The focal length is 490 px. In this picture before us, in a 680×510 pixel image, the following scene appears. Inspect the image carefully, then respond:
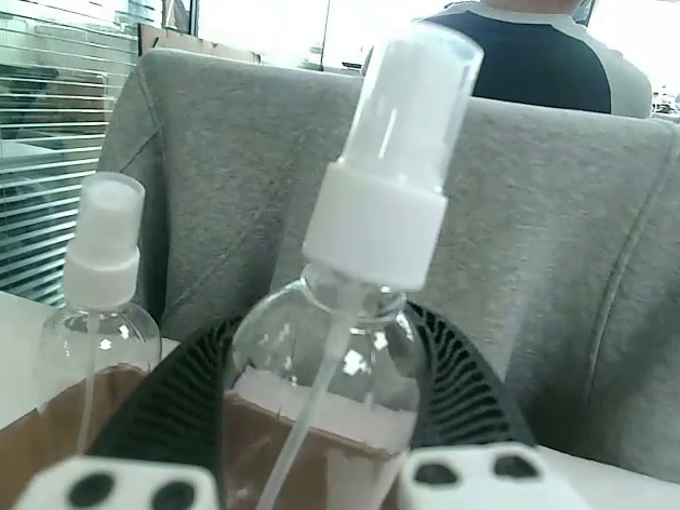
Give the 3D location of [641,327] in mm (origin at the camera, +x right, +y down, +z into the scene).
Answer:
(201, 49, 323)

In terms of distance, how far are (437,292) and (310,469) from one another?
0.238m

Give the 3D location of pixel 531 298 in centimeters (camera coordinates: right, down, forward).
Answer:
(12.9, 3.0, 32.6)

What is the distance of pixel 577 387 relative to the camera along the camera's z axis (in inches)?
13.99

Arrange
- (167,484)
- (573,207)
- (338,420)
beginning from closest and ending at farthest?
(167,484), (338,420), (573,207)

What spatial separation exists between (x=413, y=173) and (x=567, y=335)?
0.298m

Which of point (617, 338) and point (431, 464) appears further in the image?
point (617, 338)

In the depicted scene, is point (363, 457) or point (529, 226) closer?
point (363, 457)

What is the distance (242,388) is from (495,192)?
0.843 ft

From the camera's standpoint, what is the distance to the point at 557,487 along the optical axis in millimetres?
76

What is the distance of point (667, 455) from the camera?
328mm

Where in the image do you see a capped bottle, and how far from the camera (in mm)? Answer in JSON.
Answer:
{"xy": [329, 353], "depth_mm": 99}

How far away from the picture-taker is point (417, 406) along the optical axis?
0.334 feet

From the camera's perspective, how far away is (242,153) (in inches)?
14.78

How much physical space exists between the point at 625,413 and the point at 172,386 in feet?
1.144

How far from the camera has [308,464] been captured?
0.102m

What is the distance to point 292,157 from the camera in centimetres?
36.5

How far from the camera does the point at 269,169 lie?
37.3cm
